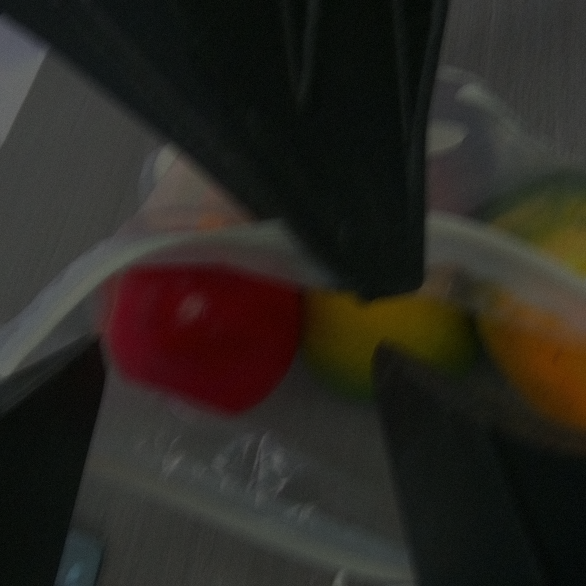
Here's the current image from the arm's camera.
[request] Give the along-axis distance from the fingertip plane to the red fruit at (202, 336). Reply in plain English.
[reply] That'd be 18 mm.
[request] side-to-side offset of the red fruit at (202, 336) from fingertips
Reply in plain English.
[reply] Roughly 13 mm to the left for the red fruit at (202, 336).
